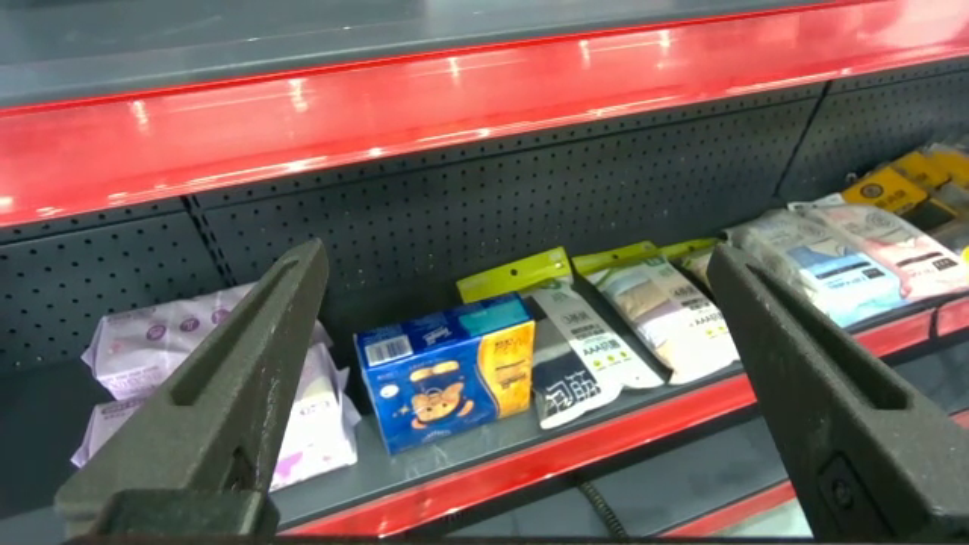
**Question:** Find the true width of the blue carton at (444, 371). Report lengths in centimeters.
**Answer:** 16.0 cm

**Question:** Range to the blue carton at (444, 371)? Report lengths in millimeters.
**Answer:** 460 mm

